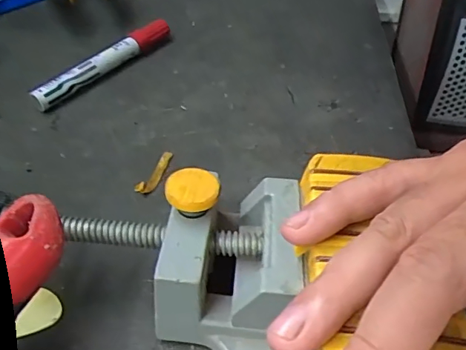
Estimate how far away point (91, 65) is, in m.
0.36
